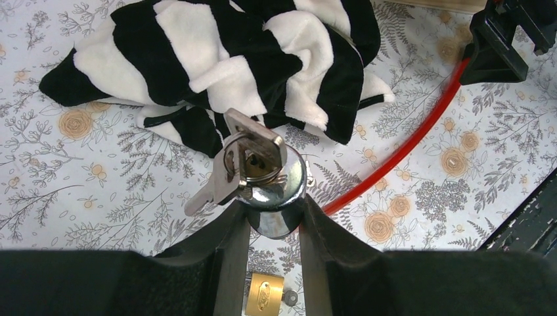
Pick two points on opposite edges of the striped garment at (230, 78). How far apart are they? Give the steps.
Physical size ≈ 40.3 cm
Opposite edges: (43, 78), (378, 78)
Size in pixels = 378 − 43 = 335 px
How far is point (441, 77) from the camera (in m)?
0.418
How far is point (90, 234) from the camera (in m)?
0.334
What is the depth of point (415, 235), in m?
0.378
